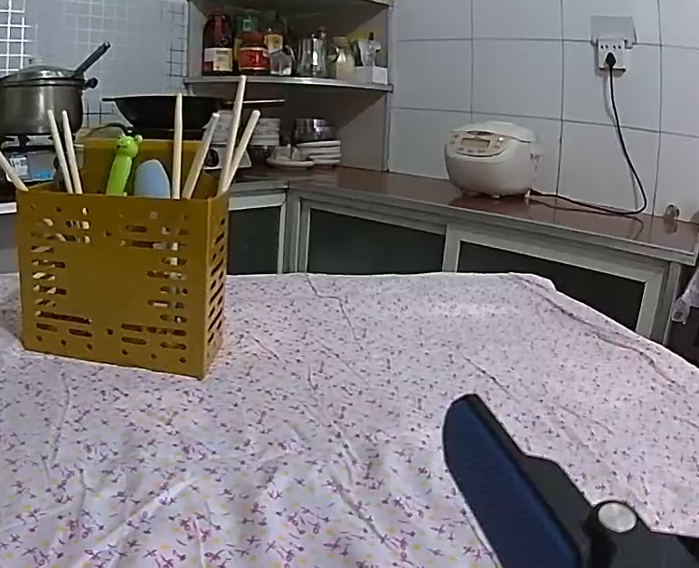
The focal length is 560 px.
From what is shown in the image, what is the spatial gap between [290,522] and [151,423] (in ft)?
0.379

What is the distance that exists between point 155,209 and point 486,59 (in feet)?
5.300

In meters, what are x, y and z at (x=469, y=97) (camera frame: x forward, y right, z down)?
(1.765, 0.423, -0.603)

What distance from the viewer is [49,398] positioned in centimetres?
31.8

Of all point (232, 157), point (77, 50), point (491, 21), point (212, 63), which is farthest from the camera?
point (212, 63)

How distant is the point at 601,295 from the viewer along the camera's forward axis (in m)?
1.087

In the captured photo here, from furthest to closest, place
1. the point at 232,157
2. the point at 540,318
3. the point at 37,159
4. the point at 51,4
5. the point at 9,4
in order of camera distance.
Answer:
the point at 51,4
the point at 9,4
the point at 37,159
the point at 540,318
the point at 232,157

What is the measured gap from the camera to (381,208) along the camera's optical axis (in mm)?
1395

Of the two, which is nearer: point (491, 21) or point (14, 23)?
point (14, 23)

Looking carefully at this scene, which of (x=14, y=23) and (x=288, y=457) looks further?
(x=14, y=23)

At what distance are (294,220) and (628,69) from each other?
110.9cm

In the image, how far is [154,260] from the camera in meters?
0.368

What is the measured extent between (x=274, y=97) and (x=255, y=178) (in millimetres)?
654

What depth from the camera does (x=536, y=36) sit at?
5.168 feet

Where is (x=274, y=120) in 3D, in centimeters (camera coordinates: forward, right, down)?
(200.9, -26.9, -60.8)

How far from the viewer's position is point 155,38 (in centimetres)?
171.1

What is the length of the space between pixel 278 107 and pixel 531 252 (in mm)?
1286

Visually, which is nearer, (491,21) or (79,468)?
(79,468)

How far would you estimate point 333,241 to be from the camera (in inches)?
61.12

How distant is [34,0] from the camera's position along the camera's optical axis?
132.8cm

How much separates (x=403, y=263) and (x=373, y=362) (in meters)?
0.980

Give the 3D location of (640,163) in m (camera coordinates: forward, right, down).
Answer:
(1.466, 0.883, -0.323)

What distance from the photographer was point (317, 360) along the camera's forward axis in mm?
438
